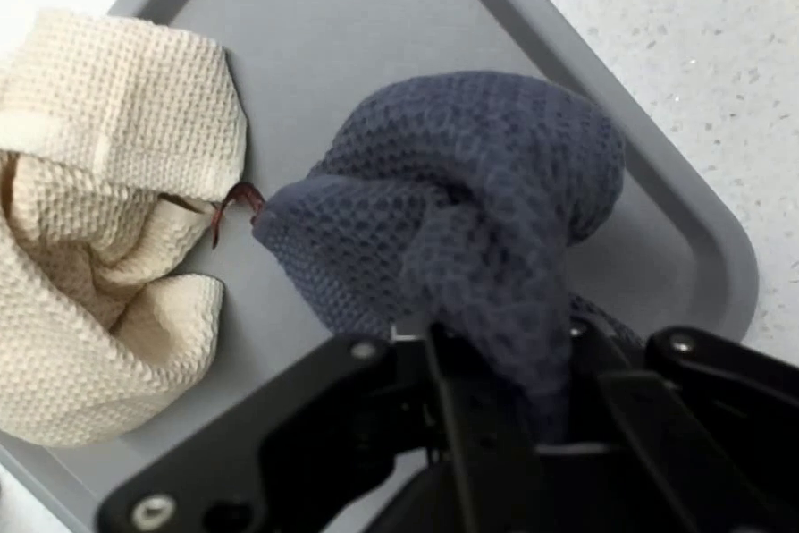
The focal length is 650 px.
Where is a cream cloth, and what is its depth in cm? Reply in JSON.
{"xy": [50, 303], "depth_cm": 26.1}
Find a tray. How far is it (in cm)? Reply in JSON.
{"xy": [354, 6], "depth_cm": 29.1}
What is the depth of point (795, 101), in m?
0.267
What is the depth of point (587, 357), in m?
0.117
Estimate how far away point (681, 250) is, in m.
0.295
